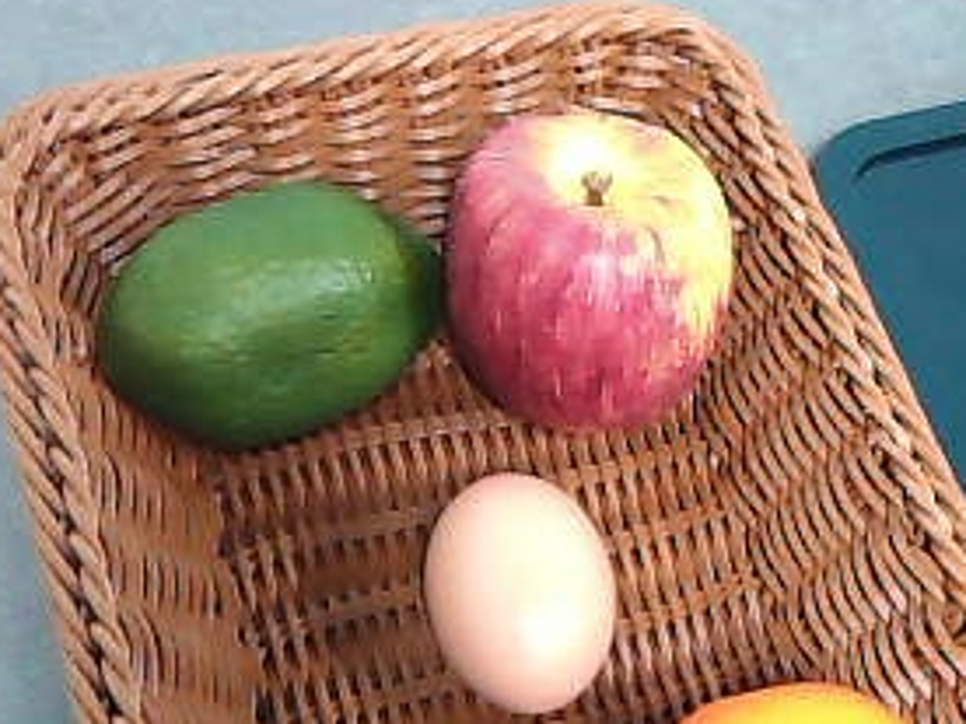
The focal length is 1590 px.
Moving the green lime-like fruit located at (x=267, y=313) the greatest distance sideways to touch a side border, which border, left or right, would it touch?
right
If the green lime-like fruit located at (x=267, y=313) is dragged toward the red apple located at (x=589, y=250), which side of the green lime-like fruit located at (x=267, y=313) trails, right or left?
left
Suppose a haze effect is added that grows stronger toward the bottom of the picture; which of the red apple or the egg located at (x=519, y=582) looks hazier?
the egg
